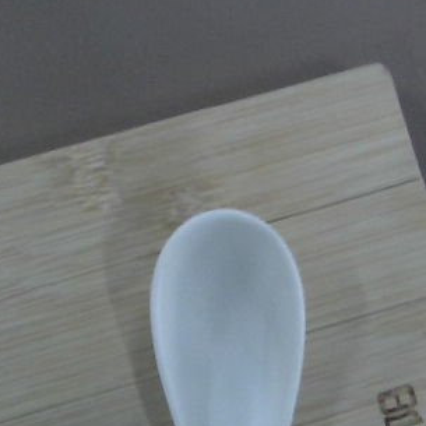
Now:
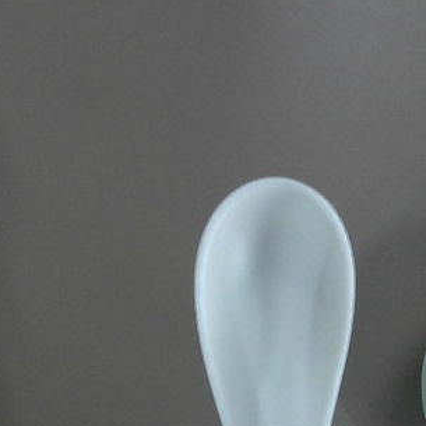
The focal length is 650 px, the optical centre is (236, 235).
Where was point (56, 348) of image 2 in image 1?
out of view
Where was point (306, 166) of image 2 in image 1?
out of view
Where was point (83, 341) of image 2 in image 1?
out of view
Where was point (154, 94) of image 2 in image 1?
out of view
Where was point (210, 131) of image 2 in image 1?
out of view
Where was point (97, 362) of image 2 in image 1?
out of view
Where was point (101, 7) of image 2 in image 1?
out of view
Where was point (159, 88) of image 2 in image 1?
out of view
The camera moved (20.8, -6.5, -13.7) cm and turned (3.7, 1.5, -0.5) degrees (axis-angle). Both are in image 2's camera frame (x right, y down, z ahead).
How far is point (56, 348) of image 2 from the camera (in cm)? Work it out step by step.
Match in image 1: out of view, so can't triangulate
Depth ≈ 33.3 cm
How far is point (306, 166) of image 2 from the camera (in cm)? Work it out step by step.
Match in image 1: out of view, so can't triangulate
Depth ≈ 35.3 cm
